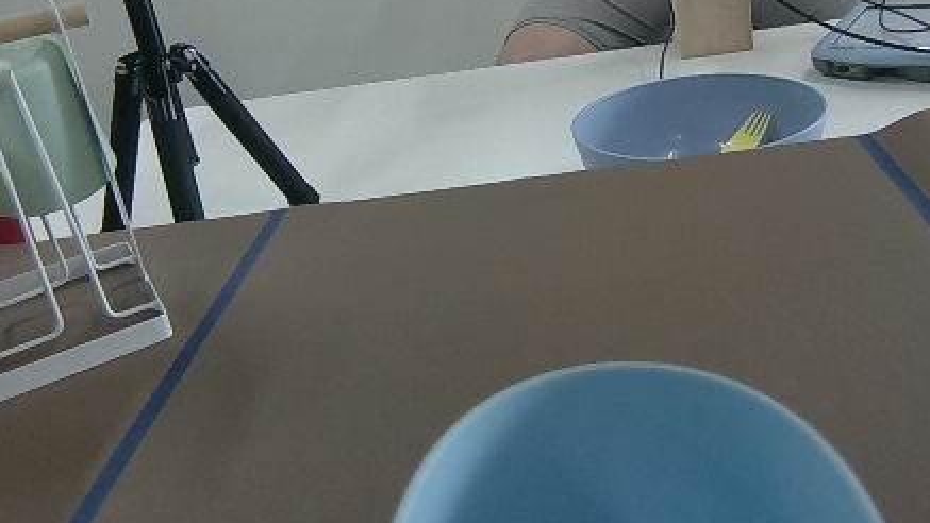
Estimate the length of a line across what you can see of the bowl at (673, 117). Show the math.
Actual size ≈ 19.7 cm
Opposite edges: (572, 131), (823, 99)
Apparent size = √((823 - 572)² + (131 - 99)²) = 253 px
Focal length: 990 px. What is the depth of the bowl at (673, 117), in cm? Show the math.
Depth = focal length · actual size / apparent size = 990 · 19.7 / 253 = 77.1 cm
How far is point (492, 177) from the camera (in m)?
0.96
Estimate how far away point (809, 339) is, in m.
0.45
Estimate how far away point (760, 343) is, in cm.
45.0
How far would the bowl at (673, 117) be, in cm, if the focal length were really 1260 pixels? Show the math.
Depth = focal length · actual size / apparent size = 1260 · 19.7 / 253 = 98.1 cm
